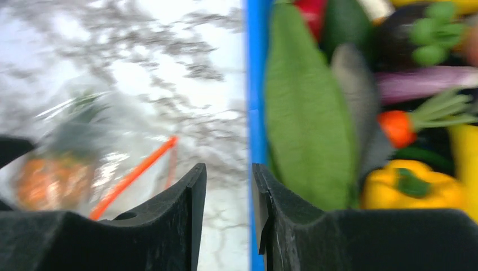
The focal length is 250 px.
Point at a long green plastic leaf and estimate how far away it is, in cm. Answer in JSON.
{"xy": [313, 141], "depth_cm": 20.1}
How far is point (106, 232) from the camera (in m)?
0.042
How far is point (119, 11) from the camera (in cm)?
44.5
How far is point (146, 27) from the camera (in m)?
0.428
